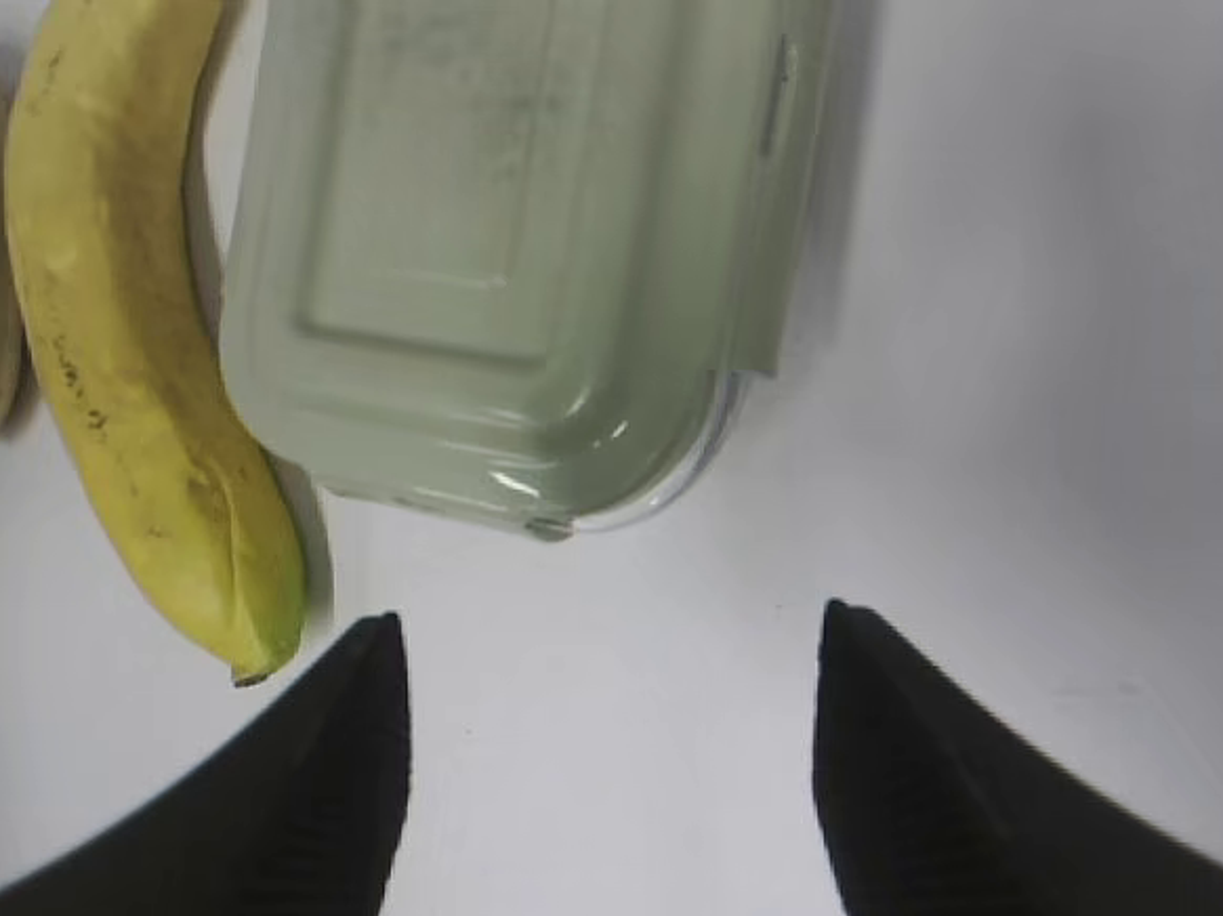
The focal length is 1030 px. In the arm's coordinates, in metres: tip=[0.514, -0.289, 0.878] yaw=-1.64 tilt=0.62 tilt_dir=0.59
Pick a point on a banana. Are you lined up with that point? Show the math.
Banana: at (120, 339)
Going straight down, the gripper lands at: (786, 614)
Offset right in the picture: about -0.153 m
Offset up in the picture: about 0.062 m
Picture right, in the arm's axes = (cos(yaw), sin(yaw)) = (cos(-1.64), sin(-1.64)) = (-0.069, -0.998)
Picture up, in the arm's axes = (-sin(yaw), cos(yaw)) = (0.998, -0.069)
Move = offset right * picture right + offset up * picture up = -0.153 * (-0.069, -0.998) + 0.062 * (0.998, -0.069) = (0.072, 0.148) m
Target = tip + move = (0.514, -0.289) + (0.072, 0.148) = (0.586, -0.141) m
Distance to move = sqrt(0.072^2 + 0.148^2) = 0.165 m
Lined up (within 0.02 m)? 0.165 >= 0.02, so no
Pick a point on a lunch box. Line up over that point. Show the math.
Lunch box: at (511, 234)
Going straight down, the gripper lands at: (786, 614)
Offset right in the picture: about -0.032 m
Offset up in the picture: about 0.066 m
Picture right, in the arm's axes = (cos(yaw), sin(yaw)) = (cos(-1.64), sin(-1.64)) = (-0.069, -0.998)
Picture up, in the arm's axes = (-sin(yaw), cos(yaw)) = (0.998, -0.069)
Move = offset right * picture right + offset up * picture up = -0.032 * (-0.069, -0.998) + 0.066 * (0.998, -0.069) = (0.068, 0.027) m
Target = tip + move = (0.514, -0.289) + (0.068, 0.027) = (0.582, -0.262) m
Distance to move = sqrt(0.068^2 + 0.027^2) = 0.073 m
Lined up already (within 0.02 m)? 0.073 >= 0.02, so no
